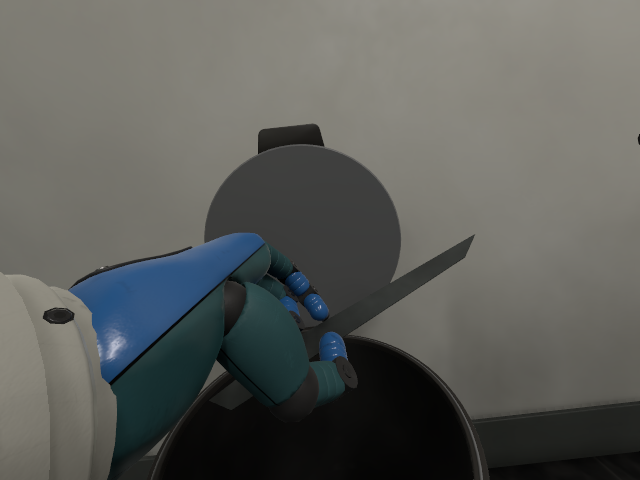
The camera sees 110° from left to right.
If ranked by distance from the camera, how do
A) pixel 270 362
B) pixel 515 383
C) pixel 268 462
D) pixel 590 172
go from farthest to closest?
pixel 515 383
pixel 590 172
pixel 268 462
pixel 270 362

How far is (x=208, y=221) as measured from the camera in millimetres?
274

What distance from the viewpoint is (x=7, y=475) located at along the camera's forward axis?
0.090 ft

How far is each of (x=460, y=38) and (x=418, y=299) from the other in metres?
0.43

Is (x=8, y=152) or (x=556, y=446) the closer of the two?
(x=8, y=152)

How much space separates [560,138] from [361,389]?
0.51m

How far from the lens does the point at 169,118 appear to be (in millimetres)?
365

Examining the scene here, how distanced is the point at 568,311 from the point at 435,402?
1.269 feet

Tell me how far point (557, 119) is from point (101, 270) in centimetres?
58.6

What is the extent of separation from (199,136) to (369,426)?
1.654 ft

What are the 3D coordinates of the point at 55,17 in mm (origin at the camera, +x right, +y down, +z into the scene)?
(-407, -342, 347)

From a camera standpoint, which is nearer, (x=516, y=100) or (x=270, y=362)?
(x=270, y=362)

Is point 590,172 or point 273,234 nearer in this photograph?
point 273,234

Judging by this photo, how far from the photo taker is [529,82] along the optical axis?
1.201ft

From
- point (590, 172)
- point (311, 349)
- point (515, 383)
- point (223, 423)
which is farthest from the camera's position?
point (515, 383)

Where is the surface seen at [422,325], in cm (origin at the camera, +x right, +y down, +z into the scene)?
(18.5, 15.4, 40.7)

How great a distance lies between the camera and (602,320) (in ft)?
1.35

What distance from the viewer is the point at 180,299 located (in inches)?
2.41

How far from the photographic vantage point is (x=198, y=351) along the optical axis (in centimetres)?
6.0

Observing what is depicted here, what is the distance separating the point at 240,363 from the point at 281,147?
0.23 m

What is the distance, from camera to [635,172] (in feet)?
1.26

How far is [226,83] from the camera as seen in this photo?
36.0cm

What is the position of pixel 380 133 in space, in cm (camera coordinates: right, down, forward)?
(9.9, -17.5, 37.1)
